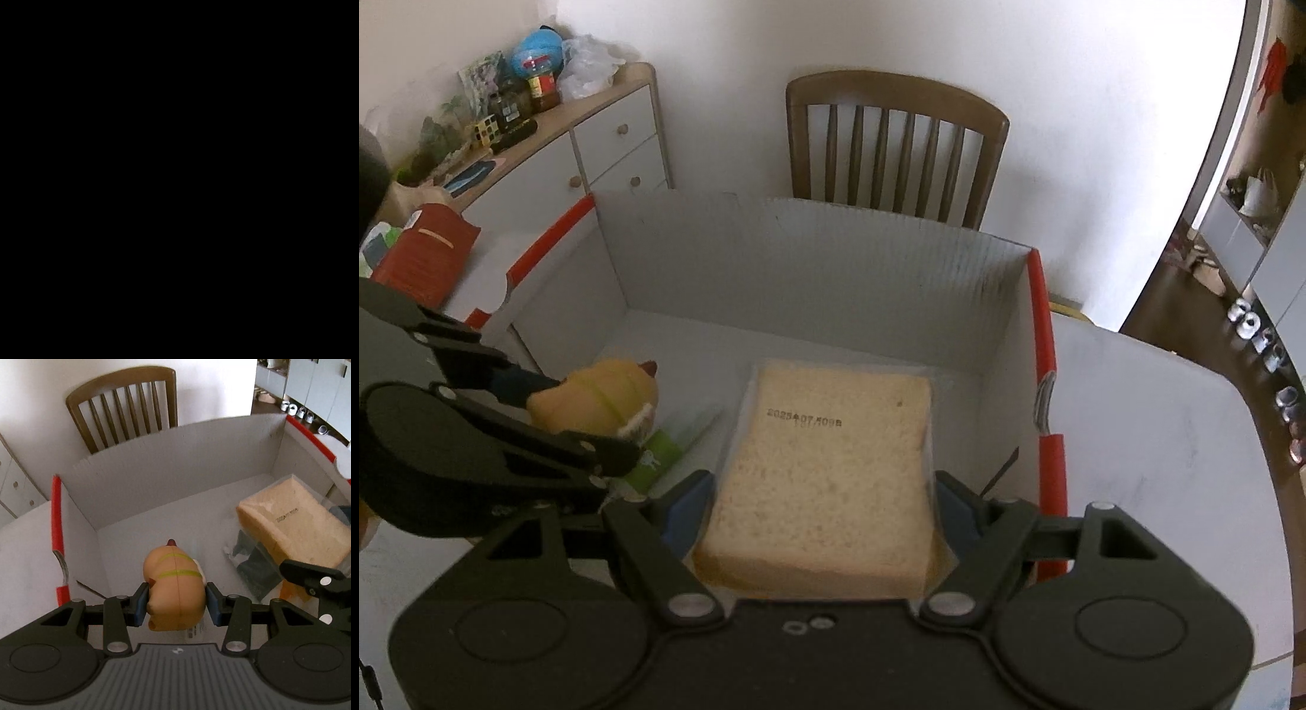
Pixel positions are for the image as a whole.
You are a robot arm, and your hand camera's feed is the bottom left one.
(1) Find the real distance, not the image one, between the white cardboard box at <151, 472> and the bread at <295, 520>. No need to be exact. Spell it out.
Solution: fifteen centimetres
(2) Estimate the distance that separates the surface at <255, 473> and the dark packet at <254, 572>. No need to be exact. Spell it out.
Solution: sixteen centimetres
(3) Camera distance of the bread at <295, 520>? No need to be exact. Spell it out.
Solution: fifteen centimetres
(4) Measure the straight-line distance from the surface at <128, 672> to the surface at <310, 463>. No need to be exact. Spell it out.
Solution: twenty-six centimetres
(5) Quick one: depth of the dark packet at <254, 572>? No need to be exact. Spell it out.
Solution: eighteen centimetres
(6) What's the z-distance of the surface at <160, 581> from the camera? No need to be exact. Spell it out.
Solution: thirteen centimetres
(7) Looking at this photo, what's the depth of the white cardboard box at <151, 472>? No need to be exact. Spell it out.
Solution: twenty-one centimetres
